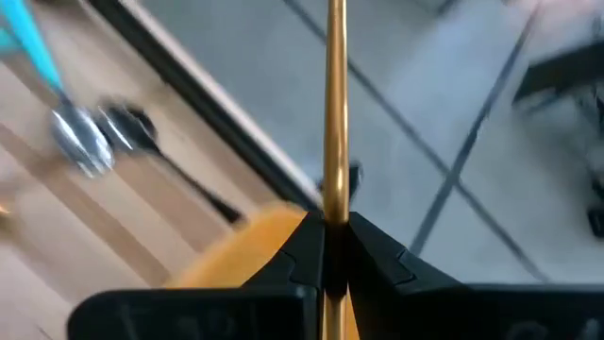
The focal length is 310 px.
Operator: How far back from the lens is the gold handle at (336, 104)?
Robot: 0.103 m
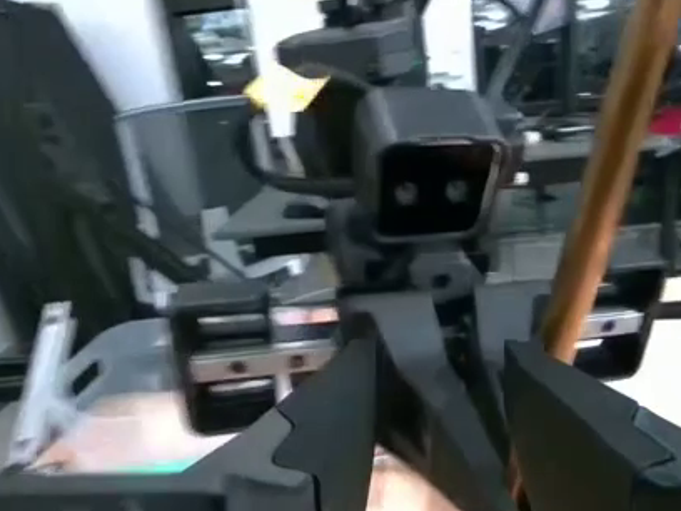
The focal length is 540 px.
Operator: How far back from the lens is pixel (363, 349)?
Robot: 0.097 m
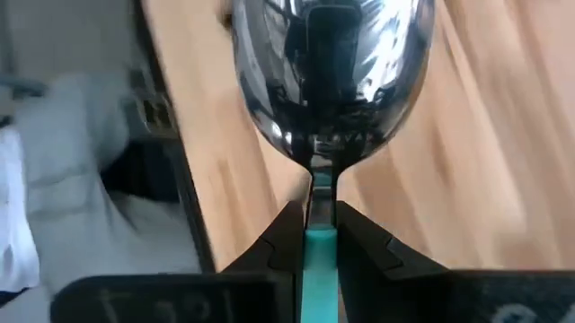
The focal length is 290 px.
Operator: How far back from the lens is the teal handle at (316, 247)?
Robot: 0.083 m
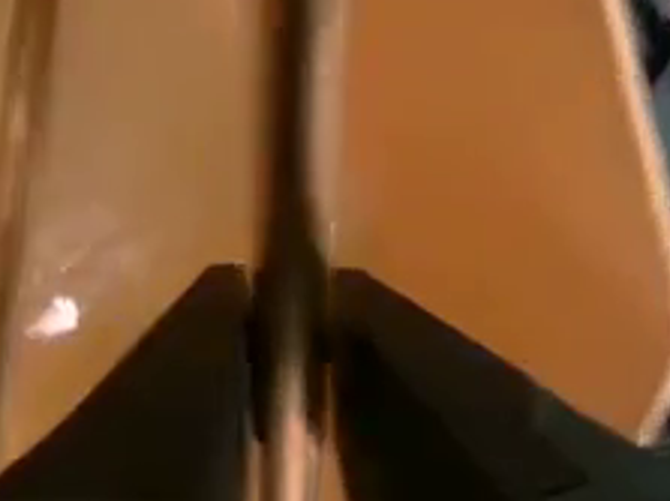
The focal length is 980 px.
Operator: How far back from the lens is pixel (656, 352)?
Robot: 0.186 m
